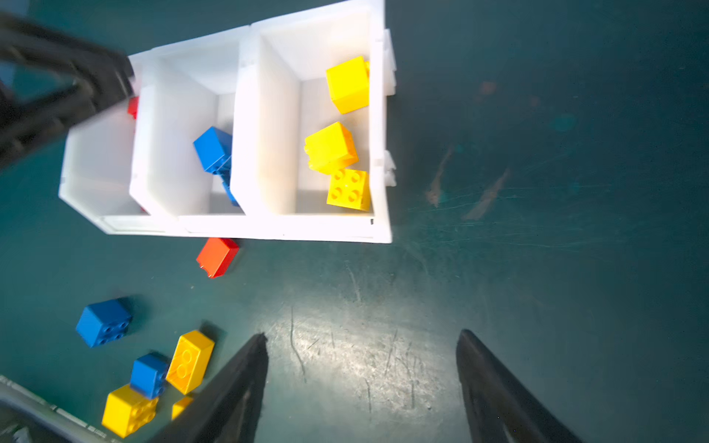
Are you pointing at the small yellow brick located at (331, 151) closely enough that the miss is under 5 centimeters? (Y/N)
Y

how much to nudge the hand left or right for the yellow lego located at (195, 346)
Best guess: 18 centimeters to the left.

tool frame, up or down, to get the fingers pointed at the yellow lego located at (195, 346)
Go down.

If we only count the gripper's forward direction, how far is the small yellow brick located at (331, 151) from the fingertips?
That'd be 17 centimeters.

